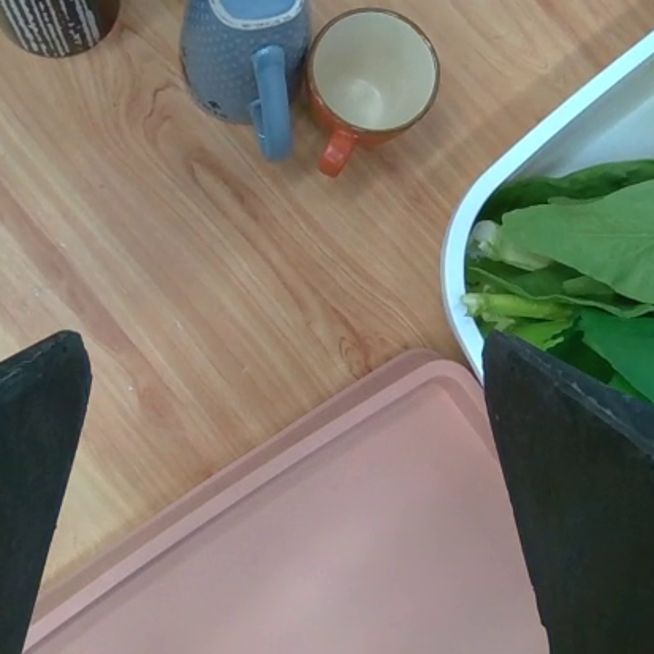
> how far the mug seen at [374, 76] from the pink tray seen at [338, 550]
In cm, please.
roughly 23.5cm
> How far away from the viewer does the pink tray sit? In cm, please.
roughly 33.8cm
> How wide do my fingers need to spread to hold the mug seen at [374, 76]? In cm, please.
roughly 6.9cm
